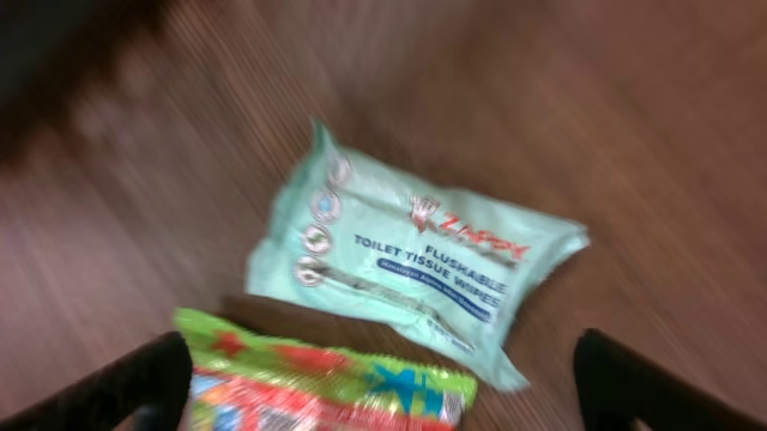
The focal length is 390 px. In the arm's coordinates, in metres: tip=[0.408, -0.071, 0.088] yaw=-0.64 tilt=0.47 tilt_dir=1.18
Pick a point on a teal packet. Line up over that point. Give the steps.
Teal packet: pixel (398, 252)
Spot straight below the gripper: (402, 295)
Gap right in the image ~ -0.002 m
Gap up in the image ~ 0.019 m
Image right, in the arm's axes = (cos(yaw), sin(yaw)) = (cos(-0.64), sin(-0.64)) = (0.802, -0.597)
Image up, in the arm's axes = (-sin(yaw), cos(yaw)) = (0.597, 0.802)
Move = gap right * image right + gap up * image up = -0.002 * (0.802, -0.597) + 0.019 * (0.597, 0.802) = (0.010, 0.016) m
Target = tip + move = (0.408, -0.071) + (0.010, 0.016) = (0.418, -0.055) m
Length of the move = sqrt(0.010**2 + 0.016**2) = 0.019 m
Already lined up (within 0.02 m)? 0.019 < 0.02, so yes
